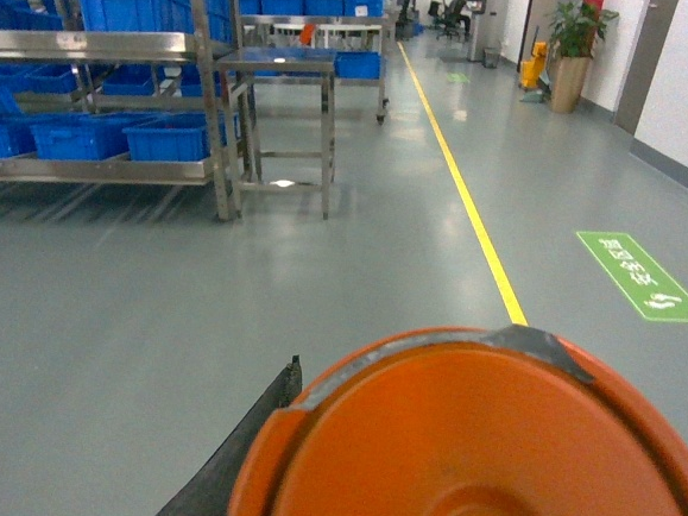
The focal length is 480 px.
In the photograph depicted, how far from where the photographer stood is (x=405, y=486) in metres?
0.083

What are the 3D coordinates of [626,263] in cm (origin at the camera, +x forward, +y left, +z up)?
(221.4, -131.1, -2.6)

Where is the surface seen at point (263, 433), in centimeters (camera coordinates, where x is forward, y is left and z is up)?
(8.9, 1.5, -3.3)

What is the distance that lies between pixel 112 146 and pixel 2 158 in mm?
485

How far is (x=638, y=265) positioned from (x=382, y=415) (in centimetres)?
249.6

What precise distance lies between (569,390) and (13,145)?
112.29 inches

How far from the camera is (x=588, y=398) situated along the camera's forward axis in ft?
0.266

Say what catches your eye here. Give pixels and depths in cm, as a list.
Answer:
- orange cap (487, 453): 8.5 cm

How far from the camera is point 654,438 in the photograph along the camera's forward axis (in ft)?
0.250

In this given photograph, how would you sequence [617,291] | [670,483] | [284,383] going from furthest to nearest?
1. [617,291]
2. [284,383]
3. [670,483]

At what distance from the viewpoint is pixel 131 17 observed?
1948 millimetres

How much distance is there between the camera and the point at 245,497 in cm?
8.1

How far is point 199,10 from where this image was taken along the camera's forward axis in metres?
2.029

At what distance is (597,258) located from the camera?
2247mm

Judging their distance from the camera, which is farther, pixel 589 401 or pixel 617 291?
pixel 617 291

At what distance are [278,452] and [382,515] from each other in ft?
0.070

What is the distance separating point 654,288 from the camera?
202.6 cm

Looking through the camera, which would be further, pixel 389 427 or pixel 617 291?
pixel 617 291
